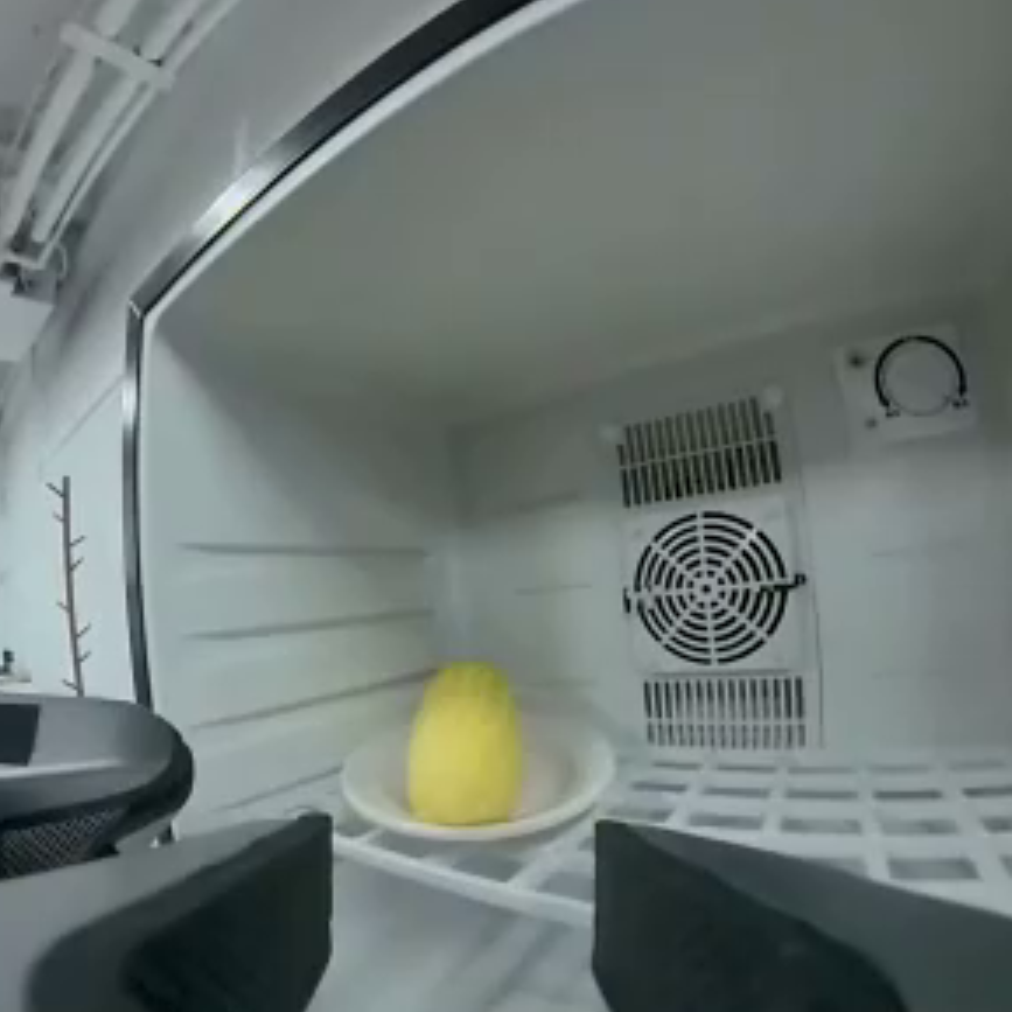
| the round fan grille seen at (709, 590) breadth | 0.081 m |
